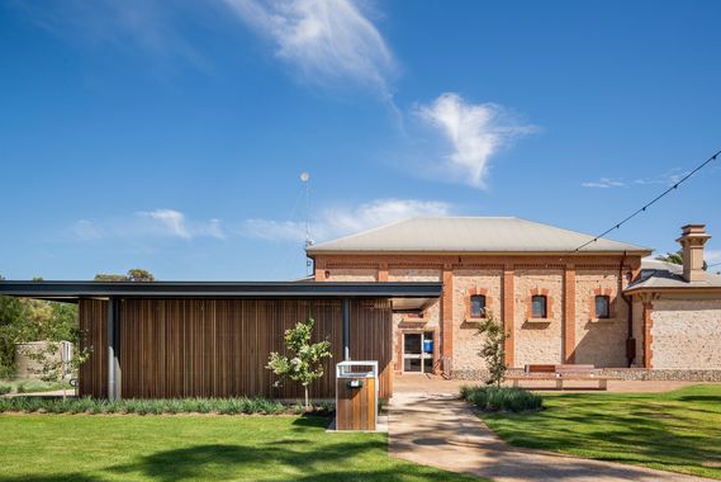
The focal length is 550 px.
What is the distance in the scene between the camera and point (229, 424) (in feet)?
39.0

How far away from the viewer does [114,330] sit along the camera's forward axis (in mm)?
14944

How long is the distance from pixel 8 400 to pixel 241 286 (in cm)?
692

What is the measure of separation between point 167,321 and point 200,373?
5.60 feet

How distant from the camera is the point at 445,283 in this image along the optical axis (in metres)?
27.1

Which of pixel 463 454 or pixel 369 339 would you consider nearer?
pixel 463 454

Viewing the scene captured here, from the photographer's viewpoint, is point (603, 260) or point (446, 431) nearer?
point (446, 431)

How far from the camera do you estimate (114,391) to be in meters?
14.7

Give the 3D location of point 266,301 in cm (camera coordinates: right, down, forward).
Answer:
(-261, 171, 1550)

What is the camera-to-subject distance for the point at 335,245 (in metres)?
27.8

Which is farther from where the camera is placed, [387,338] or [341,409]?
[387,338]

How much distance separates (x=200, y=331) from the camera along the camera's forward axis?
1541cm

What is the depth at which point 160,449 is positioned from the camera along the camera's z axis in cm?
926

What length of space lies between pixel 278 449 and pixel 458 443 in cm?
326

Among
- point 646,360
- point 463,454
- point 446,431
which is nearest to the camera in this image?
point 463,454

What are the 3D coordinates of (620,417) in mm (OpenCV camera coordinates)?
(6327, 4310, 12799)

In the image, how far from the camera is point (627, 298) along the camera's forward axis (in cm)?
2698

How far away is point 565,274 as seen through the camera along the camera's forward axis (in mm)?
27277

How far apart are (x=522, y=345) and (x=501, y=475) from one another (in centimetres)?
2048

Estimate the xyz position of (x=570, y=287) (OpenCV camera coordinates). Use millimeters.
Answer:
(10734, 2376, 27205)

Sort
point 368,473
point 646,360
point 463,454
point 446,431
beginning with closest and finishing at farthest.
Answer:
point 368,473
point 463,454
point 446,431
point 646,360

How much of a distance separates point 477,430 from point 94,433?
7663mm

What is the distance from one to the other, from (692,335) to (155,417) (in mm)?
24393
